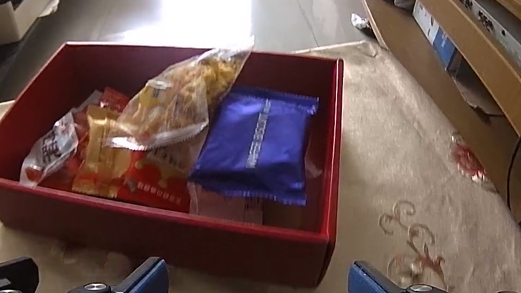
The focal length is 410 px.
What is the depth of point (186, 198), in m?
0.307
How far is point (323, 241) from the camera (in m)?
0.223
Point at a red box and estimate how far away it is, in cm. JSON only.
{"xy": [293, 252], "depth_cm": 23.5}
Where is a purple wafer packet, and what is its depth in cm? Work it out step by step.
Pixel: (254, 149)
Endpoints: (206, 137), (304, 150)
Span in pixels = √((304 − 206)² + (150 − 137)²) = 99 px
True span ≈ 6.6 cm
Distance = focal length × true span / span in pixels = 410 × 6.6 / 99 = 27.3 cm
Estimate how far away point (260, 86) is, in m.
0.356
